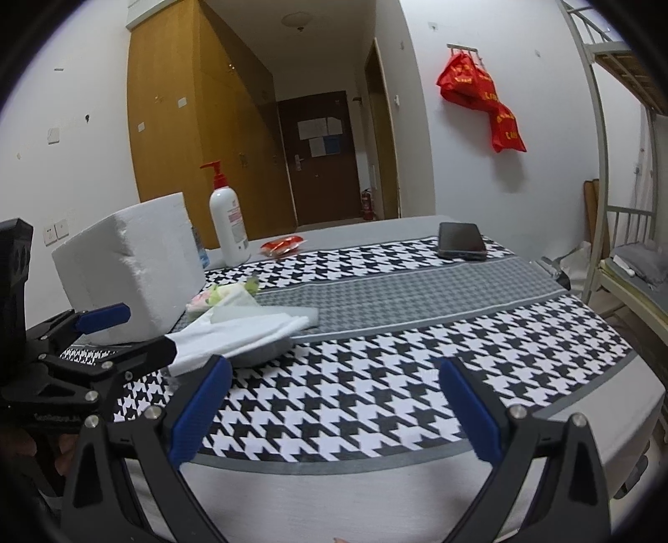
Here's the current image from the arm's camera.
### Depth to the spot at column 366, row 458, please.
Depth: 4.8 inches.

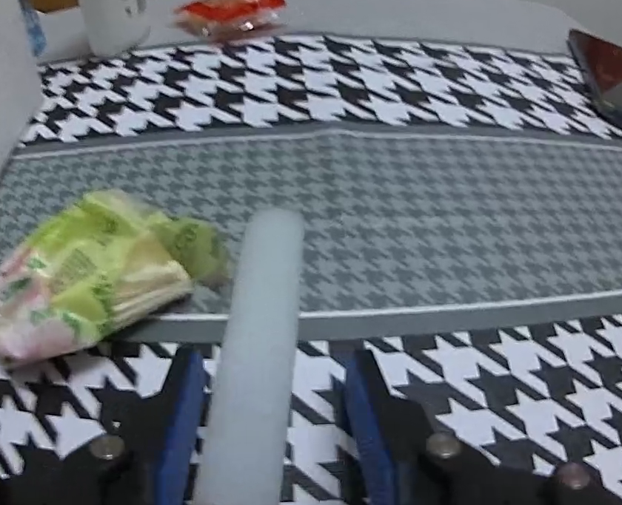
### Depth to the spot at column 19, row 368, please.
Depth: 5.2 inches.

